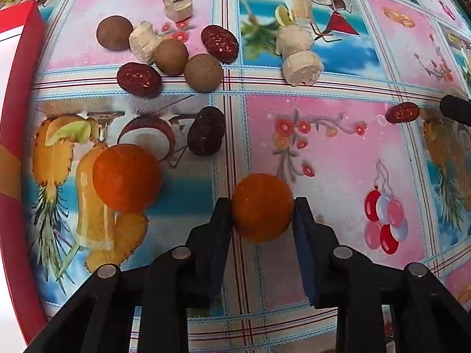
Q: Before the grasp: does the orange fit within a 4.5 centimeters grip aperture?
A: Yes.
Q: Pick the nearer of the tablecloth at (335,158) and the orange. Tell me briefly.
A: The orange is closer to the camera.
